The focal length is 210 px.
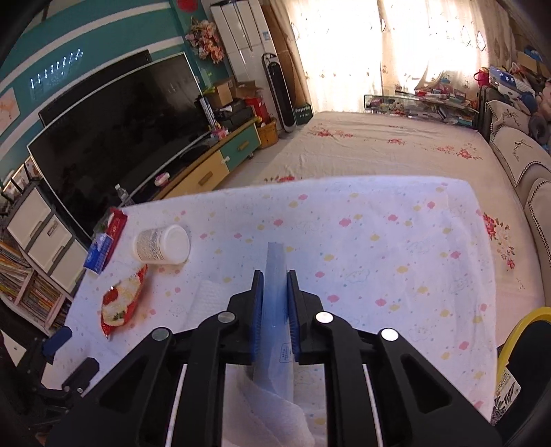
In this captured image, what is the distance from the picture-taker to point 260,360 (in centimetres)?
7.8

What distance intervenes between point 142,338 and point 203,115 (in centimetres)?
192.7

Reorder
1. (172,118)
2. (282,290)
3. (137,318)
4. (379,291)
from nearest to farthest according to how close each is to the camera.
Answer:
(282,290) < (379,291) < (137,318) < (172,118)

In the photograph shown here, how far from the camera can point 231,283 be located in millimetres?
204

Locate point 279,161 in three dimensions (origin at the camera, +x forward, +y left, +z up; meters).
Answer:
(1.447, -0.044, 0.451)

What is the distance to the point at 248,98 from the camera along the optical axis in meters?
1.83

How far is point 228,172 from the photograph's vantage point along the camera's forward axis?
1733mm

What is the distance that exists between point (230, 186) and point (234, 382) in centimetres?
163.4

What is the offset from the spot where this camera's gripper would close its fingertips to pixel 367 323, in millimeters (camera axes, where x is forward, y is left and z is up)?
(13, -73, -41)

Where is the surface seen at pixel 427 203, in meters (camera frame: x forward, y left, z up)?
(0.179, -0.163, 0.023)

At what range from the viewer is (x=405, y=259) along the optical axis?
6.38 inches

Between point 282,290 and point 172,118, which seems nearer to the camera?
point 282,290

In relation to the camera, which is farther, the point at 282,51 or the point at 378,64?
the point at 282,51

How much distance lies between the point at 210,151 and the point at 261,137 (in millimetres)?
682

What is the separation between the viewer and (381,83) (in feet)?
5.82

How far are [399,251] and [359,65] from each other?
99.97 inches

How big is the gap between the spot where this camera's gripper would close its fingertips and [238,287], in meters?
0.08

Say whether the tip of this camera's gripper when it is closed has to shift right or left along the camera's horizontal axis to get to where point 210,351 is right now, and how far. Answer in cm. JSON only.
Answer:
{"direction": "left", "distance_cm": 2.1}

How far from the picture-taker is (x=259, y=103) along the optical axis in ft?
6.22

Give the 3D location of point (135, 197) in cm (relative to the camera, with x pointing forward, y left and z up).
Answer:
(129.5, 99.8, 19.7)

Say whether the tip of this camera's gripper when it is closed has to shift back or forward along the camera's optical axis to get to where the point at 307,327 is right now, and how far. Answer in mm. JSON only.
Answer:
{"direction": "back", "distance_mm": 57}

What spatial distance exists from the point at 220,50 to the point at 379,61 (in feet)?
5.66

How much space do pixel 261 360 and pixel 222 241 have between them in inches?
7.04

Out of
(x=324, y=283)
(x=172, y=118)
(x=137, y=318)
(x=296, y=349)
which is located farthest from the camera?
(x=172, y=118)

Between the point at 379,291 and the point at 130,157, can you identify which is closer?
the point at 379,291

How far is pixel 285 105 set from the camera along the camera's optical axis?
2.00 meters

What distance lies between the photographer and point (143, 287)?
22.9 centimetres
